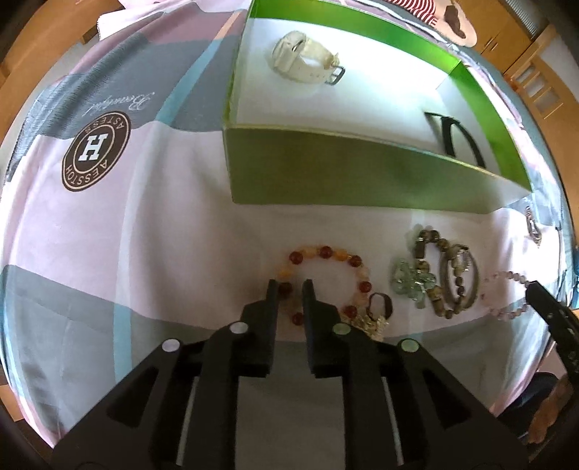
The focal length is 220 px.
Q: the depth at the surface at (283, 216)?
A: 13.9 cm
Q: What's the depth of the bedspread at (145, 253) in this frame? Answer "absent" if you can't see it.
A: 11.6 cm
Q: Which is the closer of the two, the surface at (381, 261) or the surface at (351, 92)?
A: the surface at (381, 261)
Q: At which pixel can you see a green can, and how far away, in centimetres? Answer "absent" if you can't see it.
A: absent
